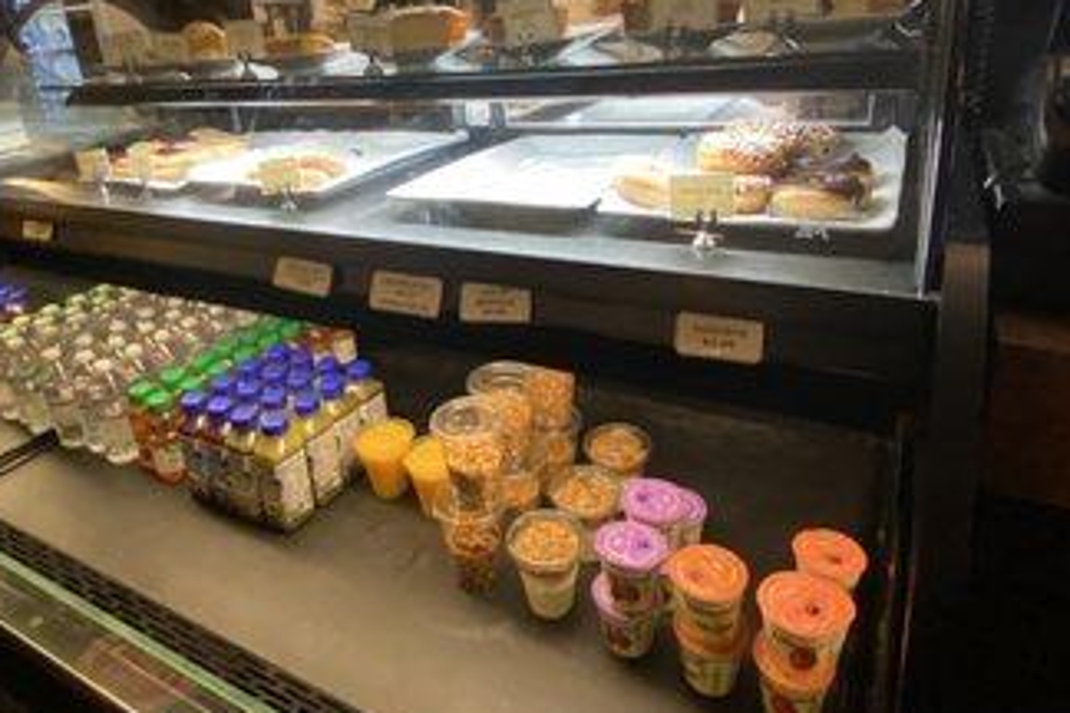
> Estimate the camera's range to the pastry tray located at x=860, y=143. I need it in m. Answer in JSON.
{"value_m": 1.22}
